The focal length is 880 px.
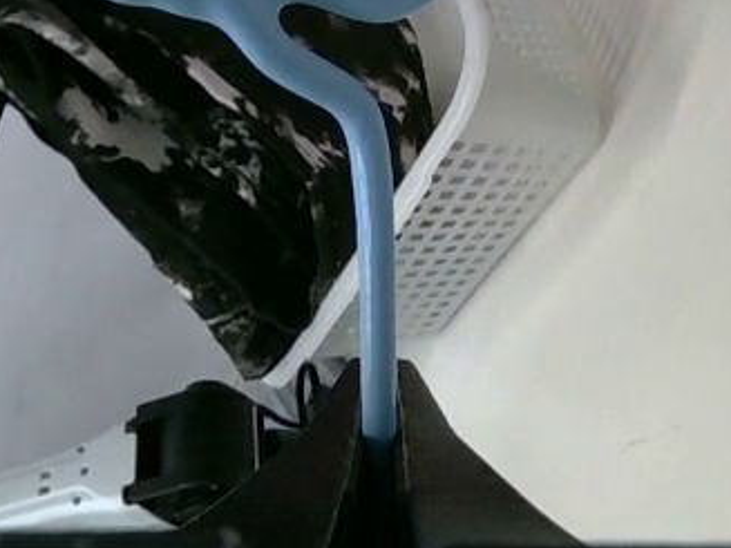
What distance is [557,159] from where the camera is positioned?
43.2 cm

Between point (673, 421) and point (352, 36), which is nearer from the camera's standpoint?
point (673, 421)

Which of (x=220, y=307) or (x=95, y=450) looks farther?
(x=95, y=450)

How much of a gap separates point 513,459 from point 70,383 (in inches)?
20.40

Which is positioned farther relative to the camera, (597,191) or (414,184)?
(597,191)

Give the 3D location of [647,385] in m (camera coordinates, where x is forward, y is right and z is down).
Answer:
(0.382, 0.124, 0.049)

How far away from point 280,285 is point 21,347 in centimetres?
43.2

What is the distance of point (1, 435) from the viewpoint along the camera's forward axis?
0.823 meters

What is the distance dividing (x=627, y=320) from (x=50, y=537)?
0.390 metres

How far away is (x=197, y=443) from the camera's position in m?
0.537

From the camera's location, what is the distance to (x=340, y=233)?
469 mm

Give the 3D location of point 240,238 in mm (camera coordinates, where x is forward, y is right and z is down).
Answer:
(468, -66, -19)

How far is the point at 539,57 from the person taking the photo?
0.406 meters

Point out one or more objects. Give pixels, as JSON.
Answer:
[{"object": "empty blue hanger", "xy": [374, 287]}]

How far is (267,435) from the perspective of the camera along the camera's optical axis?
57.9 cm

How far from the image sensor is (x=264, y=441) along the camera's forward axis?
0.573 metres

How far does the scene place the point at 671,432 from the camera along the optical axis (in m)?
0.363

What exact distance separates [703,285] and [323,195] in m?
0.202
